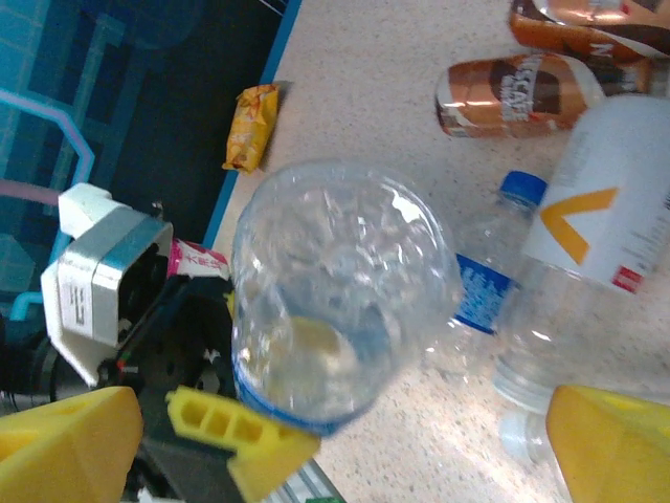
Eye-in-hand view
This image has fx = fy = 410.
Question: What's the spacing between the jaw tips and the white bottle at column 601, row 210?
Answer: 19.4 centimeters

